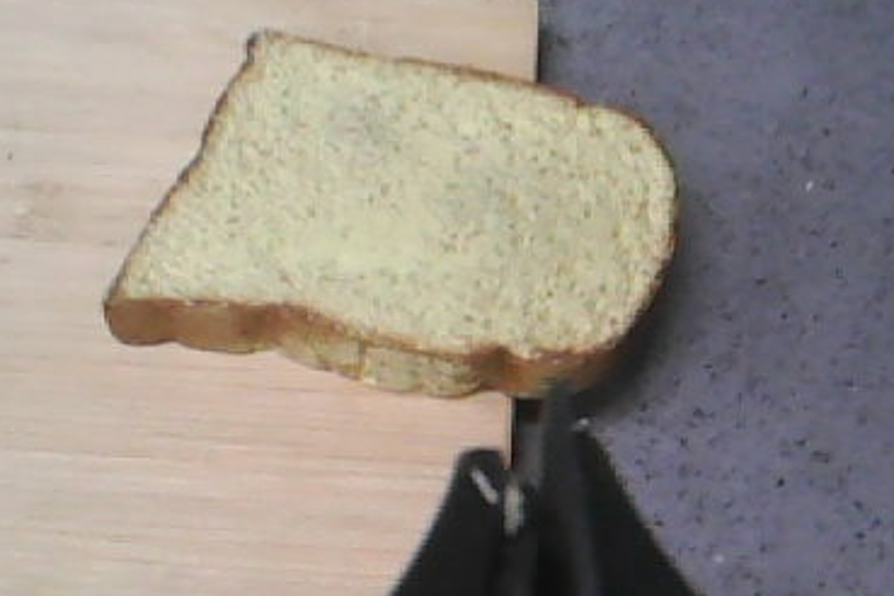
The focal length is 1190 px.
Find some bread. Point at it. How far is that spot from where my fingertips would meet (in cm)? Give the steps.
Where the fingertips would meet: at (541, 536), depth ≈ 11.7 cm
Bread: at (403, 224), depth ≈ 33.2 cm
Ahead = object depth - fingertip depth = 33.2 - 11.7 = 21.5 cm
Right of the fingertips ≈ -3.3 cm
Down from the fingertips ≈ -2.8 cm
Distance = √(ahead² + right² + down²) = √(21.5² + (-3.3)² + (-2.8)²) = 21.9 cm
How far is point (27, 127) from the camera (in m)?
0.38
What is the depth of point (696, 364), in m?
0.34
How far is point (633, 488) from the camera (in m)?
0.32
